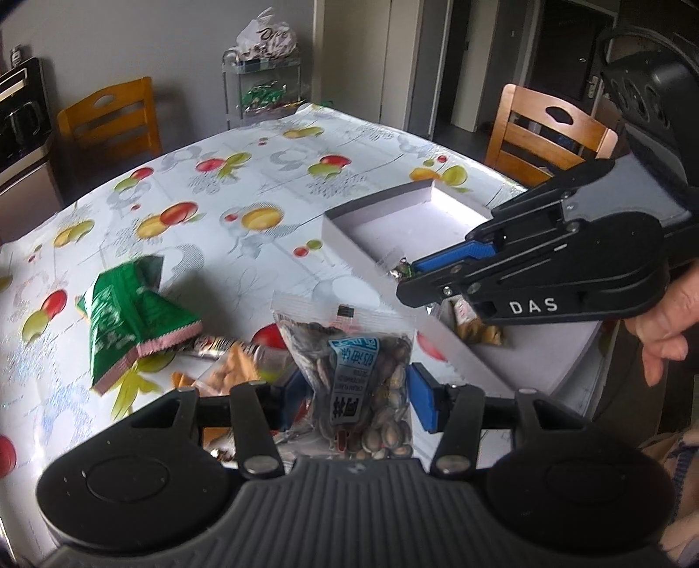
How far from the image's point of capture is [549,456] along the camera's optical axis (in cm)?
5.5

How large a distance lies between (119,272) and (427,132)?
2978 millimetres

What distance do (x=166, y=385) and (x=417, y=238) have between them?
32.8 cm

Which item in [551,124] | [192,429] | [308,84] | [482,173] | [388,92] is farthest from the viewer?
[388,92]

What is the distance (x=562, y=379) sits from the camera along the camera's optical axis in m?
0.241

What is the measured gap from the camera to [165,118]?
114.4cm

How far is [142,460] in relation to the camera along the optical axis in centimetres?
5.1

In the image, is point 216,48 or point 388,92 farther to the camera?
point 388,92

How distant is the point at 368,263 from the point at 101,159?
1.338 m

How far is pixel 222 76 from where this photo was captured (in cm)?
118.9

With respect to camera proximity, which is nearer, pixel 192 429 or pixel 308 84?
pixel 192 429

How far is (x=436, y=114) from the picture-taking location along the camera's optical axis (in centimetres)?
256.1

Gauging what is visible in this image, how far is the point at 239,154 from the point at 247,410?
0.594 meters

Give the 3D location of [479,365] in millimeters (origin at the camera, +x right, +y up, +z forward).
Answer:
(98, -59, 238)

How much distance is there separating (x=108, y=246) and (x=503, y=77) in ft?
13.519

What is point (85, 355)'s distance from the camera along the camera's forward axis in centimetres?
24.9

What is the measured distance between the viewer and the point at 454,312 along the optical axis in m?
0.278

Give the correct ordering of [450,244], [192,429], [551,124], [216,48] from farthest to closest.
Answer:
[216,48] → [551,124] → [450,244] → [192,429]

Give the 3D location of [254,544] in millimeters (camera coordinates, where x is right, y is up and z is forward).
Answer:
(-16, -40, 37)

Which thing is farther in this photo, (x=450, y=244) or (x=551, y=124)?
(x=551, y=124)

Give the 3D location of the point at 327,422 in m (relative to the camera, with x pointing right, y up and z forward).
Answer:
(-0.011, -0.055, 0.127)

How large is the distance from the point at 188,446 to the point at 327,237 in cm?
32.4

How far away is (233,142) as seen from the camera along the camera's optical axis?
1.990ft
